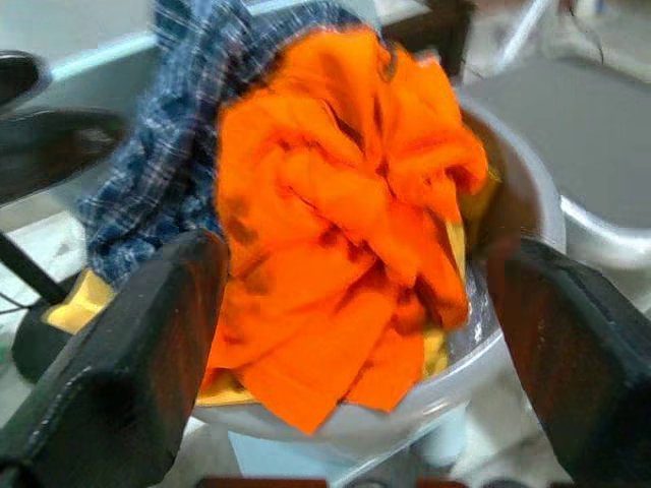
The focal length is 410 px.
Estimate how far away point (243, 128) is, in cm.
25.0
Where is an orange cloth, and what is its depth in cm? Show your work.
Pixel: (349, 157)
Edges: (221, 220), (448, 241)
Apparent span = √((448 - 221)² + (241 - 220)²) = 228 px
Physical span ≈ 12.9 cm
Depth = focal length · physical span / apparent span = 410 · 12.9 / 228 = 23.2 cm
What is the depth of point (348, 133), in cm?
26.1
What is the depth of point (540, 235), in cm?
27.7
